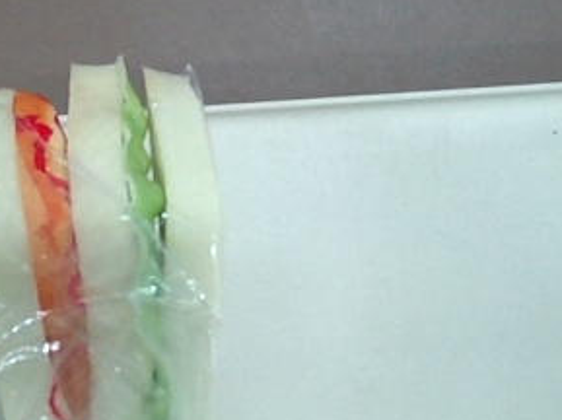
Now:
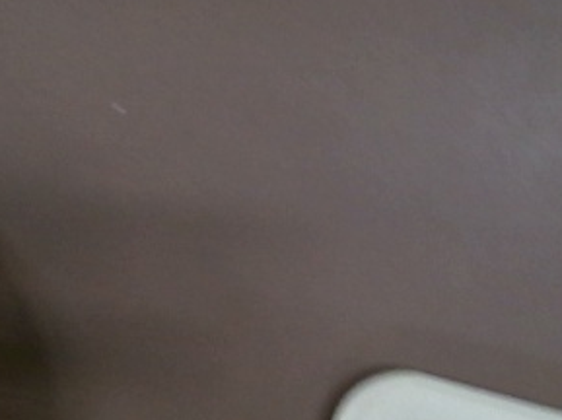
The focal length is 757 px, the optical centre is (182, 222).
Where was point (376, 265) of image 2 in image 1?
out of view
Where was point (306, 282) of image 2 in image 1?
out of view
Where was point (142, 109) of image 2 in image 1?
out of view
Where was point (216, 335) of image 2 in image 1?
out of view
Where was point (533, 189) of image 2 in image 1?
out of view
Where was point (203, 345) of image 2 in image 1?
out of view
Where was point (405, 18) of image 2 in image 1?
out of view
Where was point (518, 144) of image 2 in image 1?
out of view
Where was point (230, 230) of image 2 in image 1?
out of view
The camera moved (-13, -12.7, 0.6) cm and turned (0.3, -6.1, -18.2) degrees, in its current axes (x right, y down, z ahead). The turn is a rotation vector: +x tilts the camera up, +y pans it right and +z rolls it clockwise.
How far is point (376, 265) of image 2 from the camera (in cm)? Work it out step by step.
Match in image 1: out of view, so can't triangulate
Depth by eye ≈ 35.3 cm
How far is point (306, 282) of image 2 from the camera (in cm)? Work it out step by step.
Match in image 1: out of view, so can't triangulate
Depth by eye ≈ 35.8 cm
